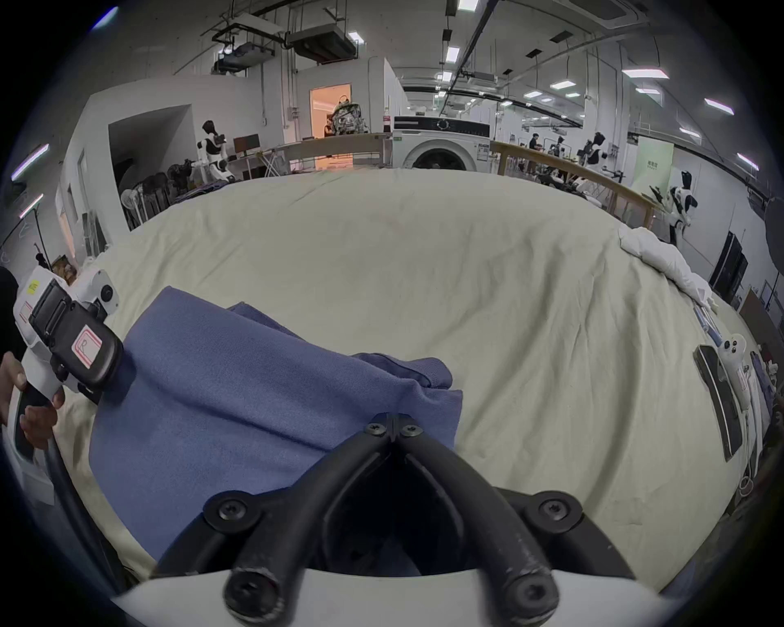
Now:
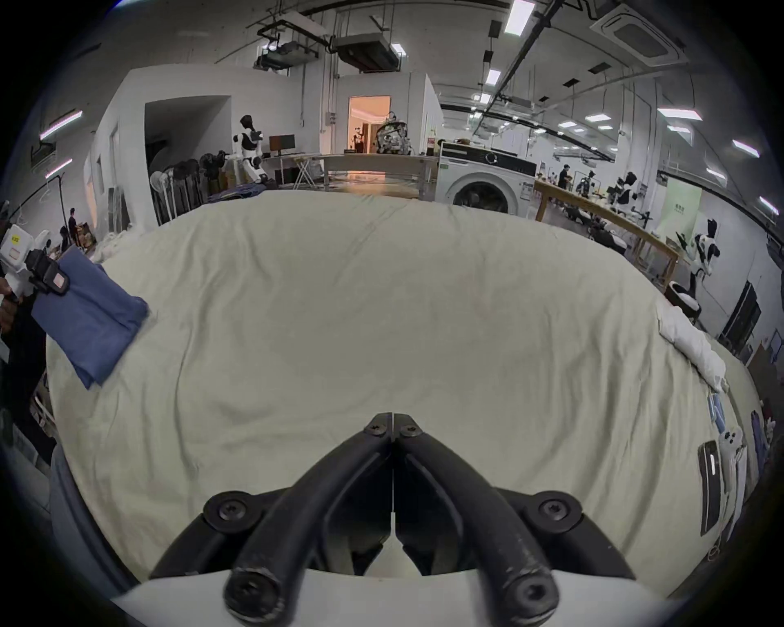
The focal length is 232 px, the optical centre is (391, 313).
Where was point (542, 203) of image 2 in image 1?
[501, 163]
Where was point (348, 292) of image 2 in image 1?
[275, 230]
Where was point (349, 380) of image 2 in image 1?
[256, 281]
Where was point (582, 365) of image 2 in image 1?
[507, 256]
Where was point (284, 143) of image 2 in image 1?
[249, 144]
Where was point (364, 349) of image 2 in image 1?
[275, 260]
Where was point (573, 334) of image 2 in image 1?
[499, 235]
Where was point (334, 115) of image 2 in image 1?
[296, 110]
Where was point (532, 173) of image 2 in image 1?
[486, 134]
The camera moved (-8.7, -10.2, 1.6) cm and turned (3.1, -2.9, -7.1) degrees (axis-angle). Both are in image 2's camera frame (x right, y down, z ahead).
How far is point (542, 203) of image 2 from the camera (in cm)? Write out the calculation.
Same point in image 1: (501, 163)
Lens distortion: too large to triangulate
Estimated depth ≈ 117.6 cm
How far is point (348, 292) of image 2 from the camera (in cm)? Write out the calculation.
Same point in image 1: (275, 230)
Lens distortion: too large to triangulate
Estimated depth ≈ 31.3 cm
